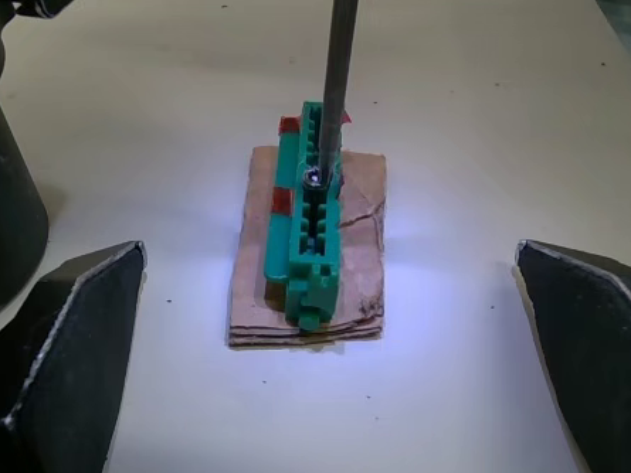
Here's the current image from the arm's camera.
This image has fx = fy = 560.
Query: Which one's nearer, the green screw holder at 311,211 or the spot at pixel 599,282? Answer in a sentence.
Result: That's the spot at pixel 599,282.
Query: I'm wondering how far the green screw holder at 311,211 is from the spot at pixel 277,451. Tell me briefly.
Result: ~4.0 cm
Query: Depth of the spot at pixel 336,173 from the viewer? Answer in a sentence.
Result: The spot at pixel 336,173 sits about 10.0 cm away.
